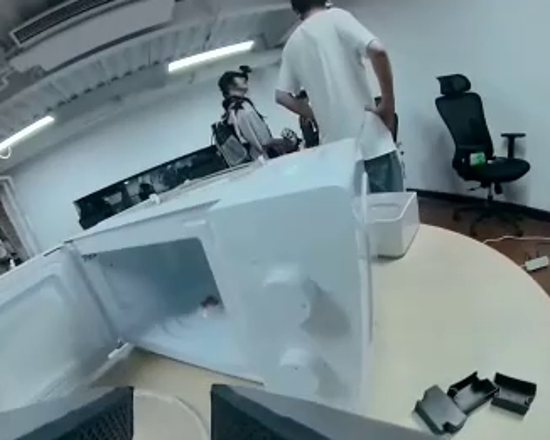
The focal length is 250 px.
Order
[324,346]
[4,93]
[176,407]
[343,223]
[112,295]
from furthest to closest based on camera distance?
[4,93] → [112,295] → [176,407] → [324,346] → [343,223]

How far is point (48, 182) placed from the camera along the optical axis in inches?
130.41

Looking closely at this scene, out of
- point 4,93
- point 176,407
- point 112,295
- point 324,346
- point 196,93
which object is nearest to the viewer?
point 324,346

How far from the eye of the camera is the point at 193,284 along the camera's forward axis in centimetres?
52.8

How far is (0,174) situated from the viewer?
111.70 inches

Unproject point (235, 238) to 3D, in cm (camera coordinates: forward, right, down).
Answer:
(18.8, -2.8, 1.3)

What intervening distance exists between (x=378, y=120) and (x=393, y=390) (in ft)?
4.127

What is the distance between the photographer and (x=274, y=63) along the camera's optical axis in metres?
4.287

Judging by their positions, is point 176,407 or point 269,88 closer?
point 176,407

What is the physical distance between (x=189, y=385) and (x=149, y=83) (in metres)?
4.435

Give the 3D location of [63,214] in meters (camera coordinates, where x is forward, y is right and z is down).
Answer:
(3.505, -3.687, -0.230)

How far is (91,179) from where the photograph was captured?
3653 millimetres

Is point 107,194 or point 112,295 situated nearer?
point 112,295

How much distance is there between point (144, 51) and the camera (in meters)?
3.135

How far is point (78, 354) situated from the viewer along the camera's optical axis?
314 mm

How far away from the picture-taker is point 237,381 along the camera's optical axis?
315 mm

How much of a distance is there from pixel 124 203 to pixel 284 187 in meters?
4.617

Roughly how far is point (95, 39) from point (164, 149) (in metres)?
2.294

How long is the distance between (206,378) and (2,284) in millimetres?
353

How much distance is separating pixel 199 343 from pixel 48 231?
498.2cm

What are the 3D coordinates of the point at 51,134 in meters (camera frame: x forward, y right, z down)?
(2.973, -3.353, -1.577)

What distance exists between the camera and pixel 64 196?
3.479 m

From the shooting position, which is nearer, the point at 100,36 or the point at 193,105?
the point at 100,36
